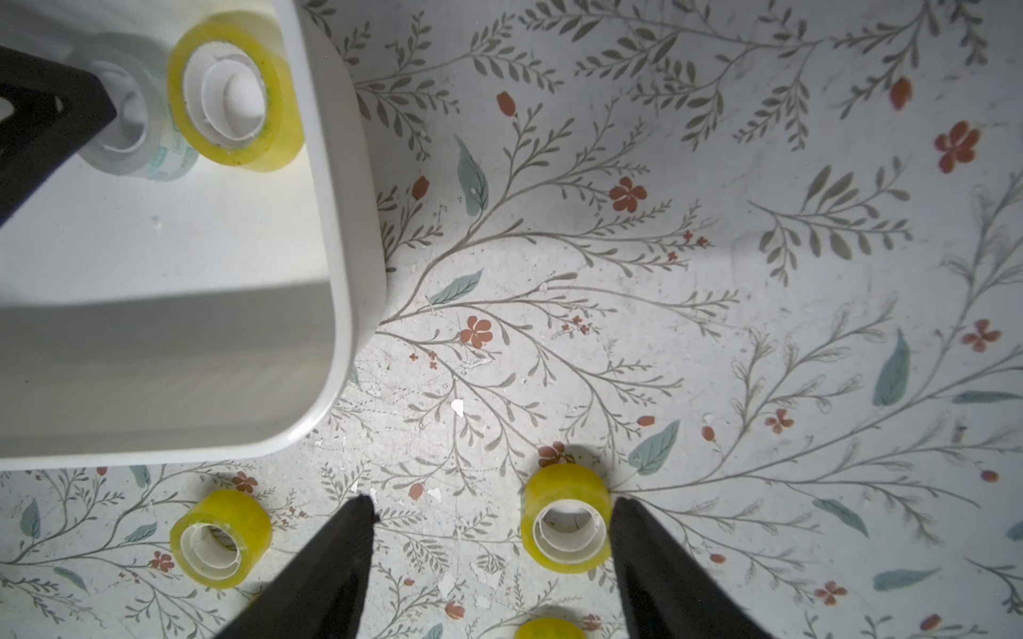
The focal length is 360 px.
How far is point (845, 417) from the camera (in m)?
0.174
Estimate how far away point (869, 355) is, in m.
0.167
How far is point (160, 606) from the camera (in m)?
0.240
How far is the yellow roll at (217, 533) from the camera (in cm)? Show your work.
Actual size ~ 4.6 cm
Edge pixels: (193, 507), (250, 569)
Size in the image = sqrt((250 - 193)**2 + (569 - 507)**2) = 84 px
Distance from the camera = focal length * actual size / size in the image = 360 * 4.6 / 84 = 19.7 cm
